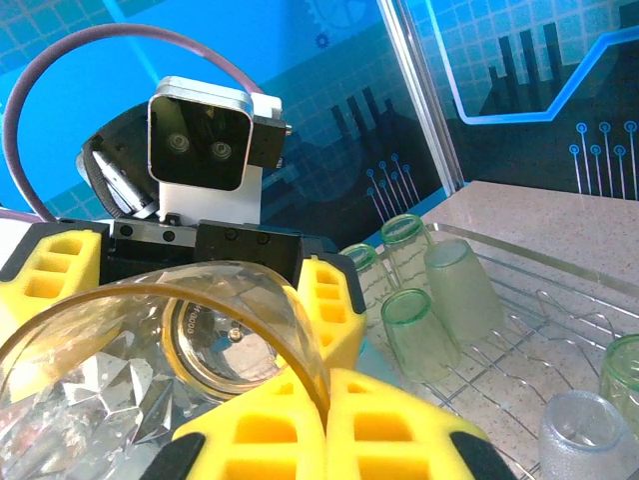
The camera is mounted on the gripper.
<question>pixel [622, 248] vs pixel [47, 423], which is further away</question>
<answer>It's pixel [622, 248].</answer>
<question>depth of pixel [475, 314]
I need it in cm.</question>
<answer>About 47.7 centimetres.</answer>
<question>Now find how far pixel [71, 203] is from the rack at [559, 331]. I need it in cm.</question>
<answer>roughly 78.3 centimetres</answer>
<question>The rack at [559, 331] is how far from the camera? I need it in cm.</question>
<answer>It's 48.0 centimetres away.</answer>
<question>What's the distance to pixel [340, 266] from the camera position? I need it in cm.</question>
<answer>It's roughly 18.4 centimetres from the lens.</answer>
